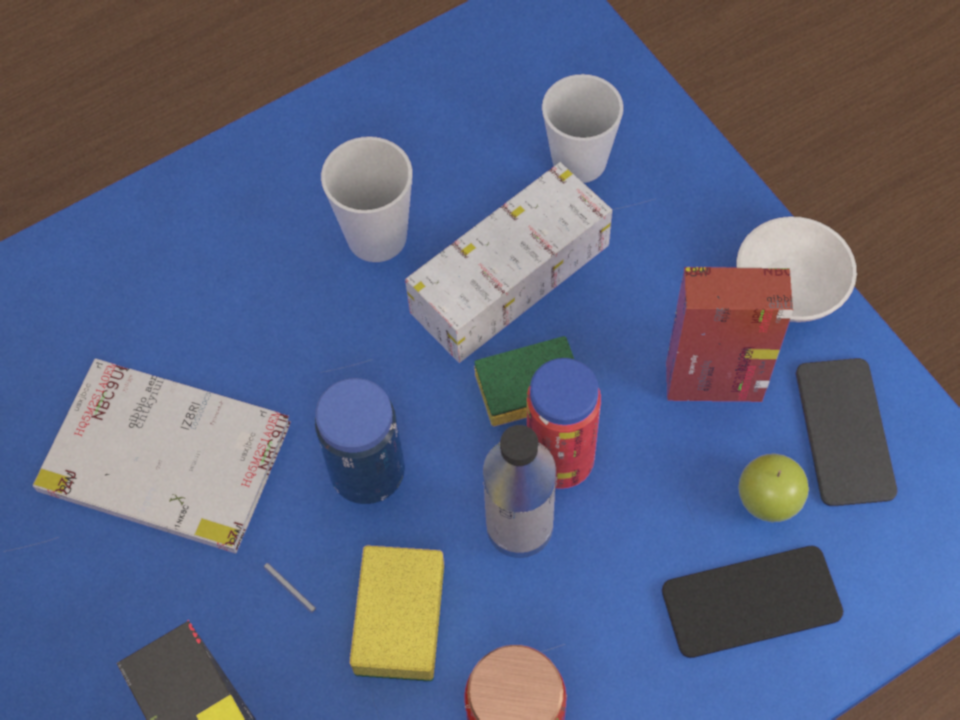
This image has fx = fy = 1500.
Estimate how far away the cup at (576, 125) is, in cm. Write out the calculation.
True size ≈ 8.9 cm
Edges: (564, 165), (592, 76)
Size in pixels = √((592 - 564)² + (165 - 76)²) = 93 px
Distance = focal length × true size / size in pixels = 1500 × 8.9 / 93 = 143.5 cm
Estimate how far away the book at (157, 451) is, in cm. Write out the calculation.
True size ≈ 20.0 cm
Edges: (64, 422), (264, 485)
Size in pixels = √((264 - 64)² + (485 - 422)²) = 210 px
Distance = focal length × true size / size in pixels = 1500 × 20.0 / 210 = 142.9 cm
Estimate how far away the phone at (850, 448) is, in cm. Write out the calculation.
True size ≈ 14.1 cm
Edges: (832, 360), (861, 503)
Size in pixels = √((861 - 832)² + (503 - 360)²) = 146 px
Distance = focal length × true size / size in pixels = 1500 × 14.1 / 146 = 144.9 cm
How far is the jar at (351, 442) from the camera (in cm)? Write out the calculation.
True size ≈ 6.7 cm
Edges: (322, 452), (398, 429)
Size in pixels = √((398 - 322)² + (452 - 429)²) = 79 px
Distance = focal length × true size / size in pixels = 1500 × 6.7 / 79 = 127.2 cm
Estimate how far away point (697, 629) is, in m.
1.287
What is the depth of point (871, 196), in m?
2.307
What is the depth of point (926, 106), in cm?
237.9
